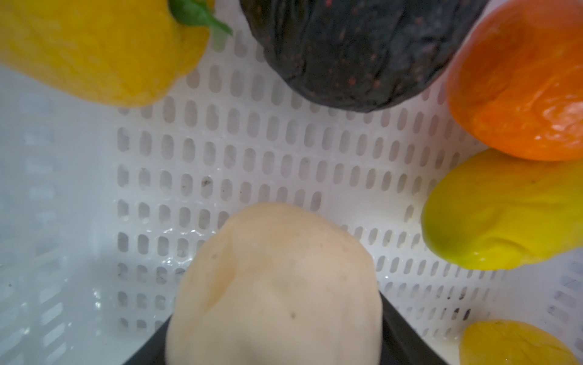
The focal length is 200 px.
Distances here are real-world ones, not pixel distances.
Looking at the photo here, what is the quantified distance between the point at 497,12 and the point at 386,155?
6.2 cm

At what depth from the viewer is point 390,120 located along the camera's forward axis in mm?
107

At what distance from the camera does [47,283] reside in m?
0.089

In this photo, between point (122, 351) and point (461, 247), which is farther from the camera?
point (122, 351)

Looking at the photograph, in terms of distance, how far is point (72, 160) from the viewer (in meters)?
0.091

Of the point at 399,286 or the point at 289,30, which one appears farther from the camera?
the point at 399,286

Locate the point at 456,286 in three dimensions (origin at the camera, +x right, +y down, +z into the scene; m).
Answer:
(0.114, 0.067, 0.137)

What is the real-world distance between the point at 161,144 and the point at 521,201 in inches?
5.88

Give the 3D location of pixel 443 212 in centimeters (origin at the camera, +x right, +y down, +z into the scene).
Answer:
(6.8, 1.3, 8.9)

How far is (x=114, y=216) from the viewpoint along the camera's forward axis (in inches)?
3.94

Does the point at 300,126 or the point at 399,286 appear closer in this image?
the point at 300,126

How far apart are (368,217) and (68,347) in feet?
0.550

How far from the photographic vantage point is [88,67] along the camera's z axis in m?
0.046

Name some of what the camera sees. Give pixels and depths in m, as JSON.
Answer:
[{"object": "perforated basket", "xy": [252, 158], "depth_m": 0.103}]

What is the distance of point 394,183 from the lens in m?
0.115

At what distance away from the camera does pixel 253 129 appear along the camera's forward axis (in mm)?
100

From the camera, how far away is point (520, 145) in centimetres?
7.5
